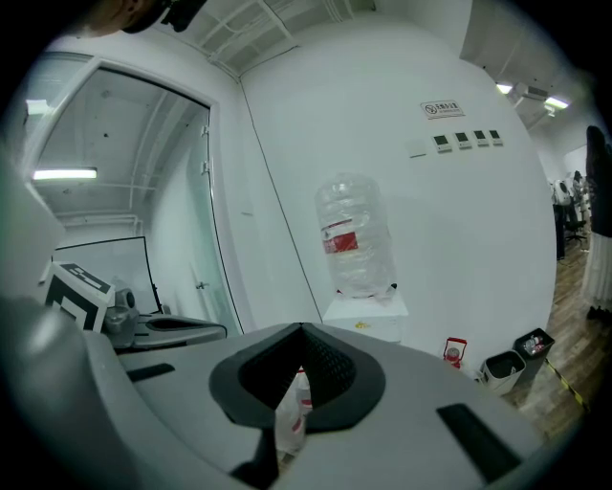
- dispenser pixel: (368,321)
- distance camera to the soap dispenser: Not in this picture
